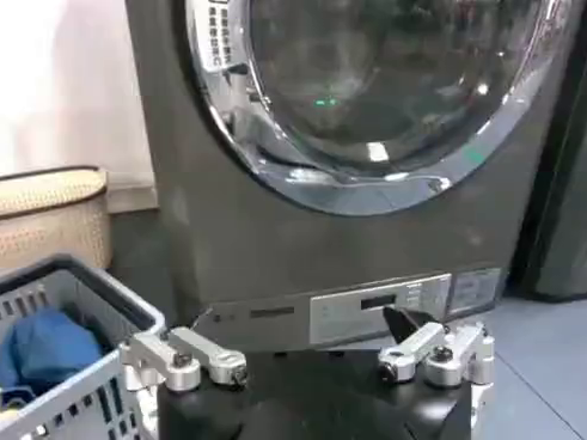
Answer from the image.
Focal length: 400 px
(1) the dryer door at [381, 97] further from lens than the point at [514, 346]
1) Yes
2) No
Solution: 2
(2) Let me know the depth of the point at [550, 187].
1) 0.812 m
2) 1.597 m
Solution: 1
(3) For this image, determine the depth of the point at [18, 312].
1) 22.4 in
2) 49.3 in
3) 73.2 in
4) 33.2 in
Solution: 1
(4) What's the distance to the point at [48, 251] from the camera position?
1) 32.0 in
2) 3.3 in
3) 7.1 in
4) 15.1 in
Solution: 1
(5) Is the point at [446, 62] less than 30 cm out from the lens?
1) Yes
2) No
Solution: 2
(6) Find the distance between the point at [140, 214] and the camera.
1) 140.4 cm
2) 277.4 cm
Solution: 1
